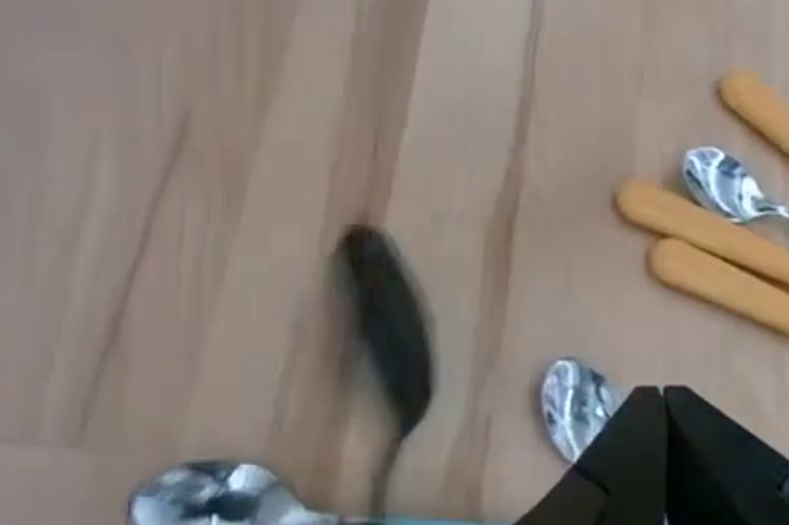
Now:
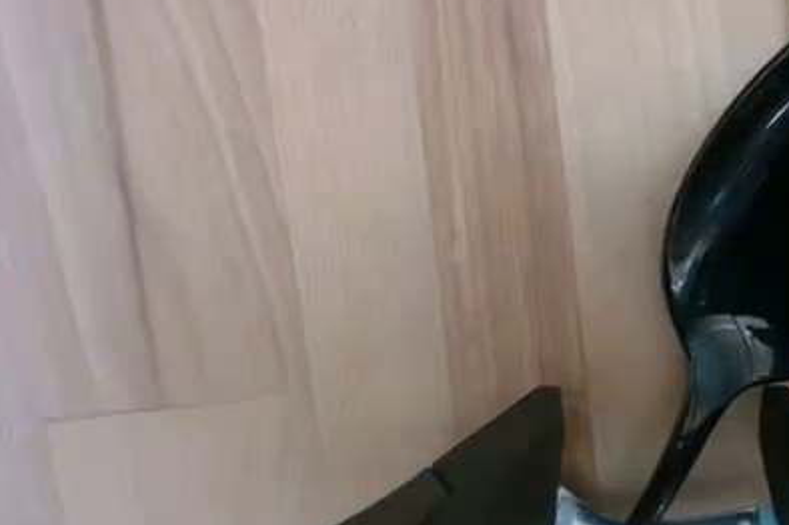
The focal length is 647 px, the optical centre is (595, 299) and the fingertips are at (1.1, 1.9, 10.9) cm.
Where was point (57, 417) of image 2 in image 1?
[7, 440]
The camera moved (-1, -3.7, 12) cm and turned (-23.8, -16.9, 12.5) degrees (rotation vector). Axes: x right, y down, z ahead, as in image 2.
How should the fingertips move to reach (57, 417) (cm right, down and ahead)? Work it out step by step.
Same point in image 1: (7, 440)
Lens distortion: small
Without the rotation = (7, 440) rotated by (23.8, 16.9, -12.5) degrees = (307, 249)
Parallax in x = 307 − 57 = 250 px
Pixels from centre = 307 − 595 = -288 px
Depth = (focal length × move right − pixels from centre × move ahead) / parallax = (647 × (-1) − (-288) × 12) / 250 = (-647 − (-3456)) / 250 = 2809 / 250 = 11.2 cm
Right of the camera ≈ -9.5 cm
Down from the camera ≈ 2.1 cm
From the fingertips = (right, down, depth) − fingertips = (-9.5, 2.1, 11.2) − (1.1, 1.9, 10.9) = (-10.6, 0.2, 0.3) cm
Is that point where the fingertips would close? no
